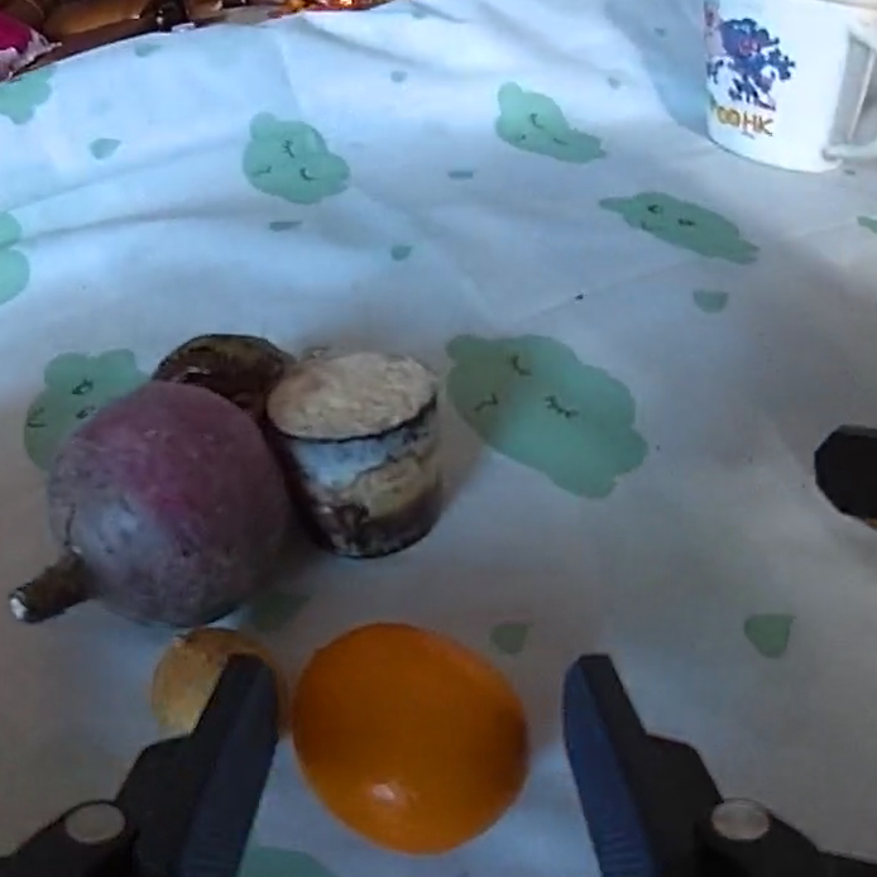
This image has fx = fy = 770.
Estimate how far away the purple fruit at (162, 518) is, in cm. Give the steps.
True size ≈ 4.5 cm
Edges: (133, 617), (201, 389)
Size in the image = √((201 - 133)² + (617 - 389)²) = 238 px
Depth = focal length · true size / size in the image = 770 · 4.5 / 238 = 14.6 cm
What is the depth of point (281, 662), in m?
0.152
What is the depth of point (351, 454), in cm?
14.8
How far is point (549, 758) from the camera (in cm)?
13.4
